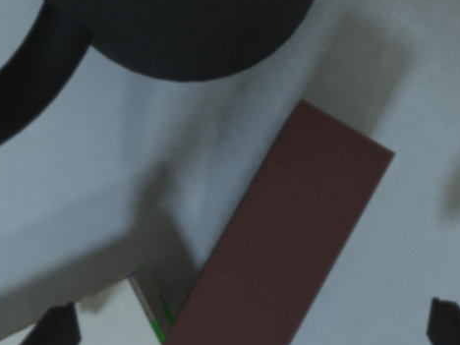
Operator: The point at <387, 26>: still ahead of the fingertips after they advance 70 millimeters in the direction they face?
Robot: no
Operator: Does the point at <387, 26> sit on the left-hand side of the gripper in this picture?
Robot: no
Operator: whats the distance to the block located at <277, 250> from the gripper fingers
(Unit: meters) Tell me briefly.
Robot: The straight-line distance between the gripper tips and the block located at <277, 250> is 0.016 meters.
